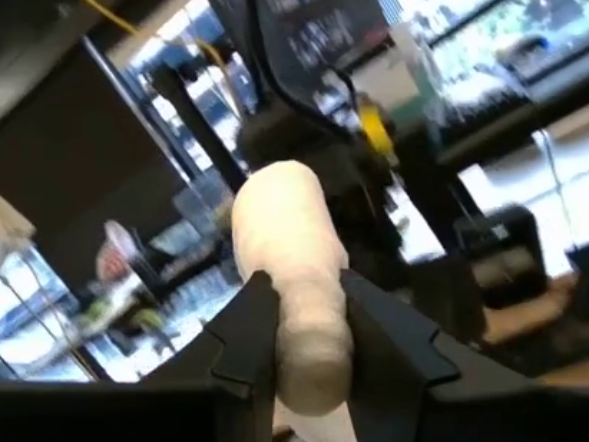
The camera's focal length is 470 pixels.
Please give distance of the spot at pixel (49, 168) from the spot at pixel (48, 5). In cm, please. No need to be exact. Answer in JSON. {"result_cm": 119}
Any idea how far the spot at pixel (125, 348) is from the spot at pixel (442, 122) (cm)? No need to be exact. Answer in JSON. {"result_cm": 344}
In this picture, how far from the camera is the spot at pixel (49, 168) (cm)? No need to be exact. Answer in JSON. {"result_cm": 346}
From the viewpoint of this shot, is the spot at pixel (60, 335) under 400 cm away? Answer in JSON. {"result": true}
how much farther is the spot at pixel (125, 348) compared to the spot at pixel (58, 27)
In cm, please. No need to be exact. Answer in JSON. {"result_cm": 55}
